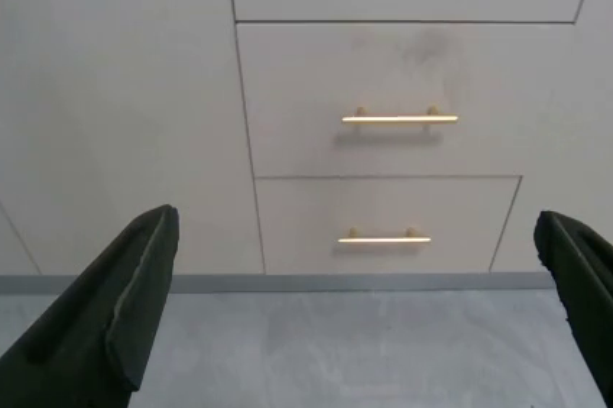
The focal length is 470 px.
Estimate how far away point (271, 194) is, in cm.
70.8
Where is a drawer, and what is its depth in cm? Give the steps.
Location: (451, 210)
Opposite edges: (260, 225), (502, 225)
Size in pixels = 502 − 260 = 242 px
Real size ≈ 38.6 cm
Depth = focal length × real size / size in pixels = 470 × 38.6 / 242 = 75.0 cm
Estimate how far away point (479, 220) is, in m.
0.747
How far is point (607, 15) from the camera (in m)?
0.541
